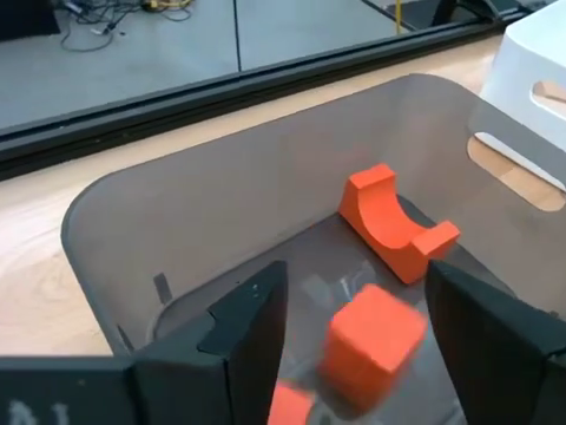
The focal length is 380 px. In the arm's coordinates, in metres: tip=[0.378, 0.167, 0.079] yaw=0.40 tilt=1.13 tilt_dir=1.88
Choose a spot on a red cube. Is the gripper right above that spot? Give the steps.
Red cube: pixel (373, 338)
Where the gripper would land: (304, 387)
Gap right in the image ≈ 0.020 m
Gap up in the image ≈ 0.007 m
Image right, in the arm's axes = (cos(yaw), sin(yaw)) = (cos(0.40), sin(0.40)) = (0.921, 0.389)
Image up, in the arm's axes = (-sin(yaw), cos(yaw)) = (-0.389, 0.921)
Move = gap right × image right + gap up × image up = 0.020 × (0.921, 0.389) + 0.007 × (-0.389, 0.921) = (0.016, 0.014) m
New position = tip + move = (0.378, 0.167) + (0.016, 0.014) = (0.394, 0.181) m
Length of the move = √(0.016² + 0.014²) = 0.021 m
Lined up (within 0.02 m)? 0.021 ≥ 0.02, so no
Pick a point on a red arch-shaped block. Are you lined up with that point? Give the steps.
Red arch-shaped block: pixel (392, 221)
Where the gripper would land: (304, 387)
Gap right in the image ≈ 0.043 m
Gap up in the image ≈ 0.086 m
Image right, in the arm's axes = (cos(yaw), sin(yaw)) = (cos(0.40), sin(0.40)) = (0.921, 0.389)
Image up, in the arm's axes = (-sin(yaw), cos(yaw)) = (-0.389, 0.921)
Move = gap right × image right + gap up × image up = 0.043 × (0.921, 0.389) + 0.086 × (-0.389, 0.921) = (0.006, 0.096) m
New position = tip + move = (0.378, 0.167) + (0.006, 0.096) = (0.384, 0.263) m
Length of the move = √(0.006² + 0.096²) = 0.096 m
Lined up (within 0.02 m)? 0.096 ≥ 0.02, so no
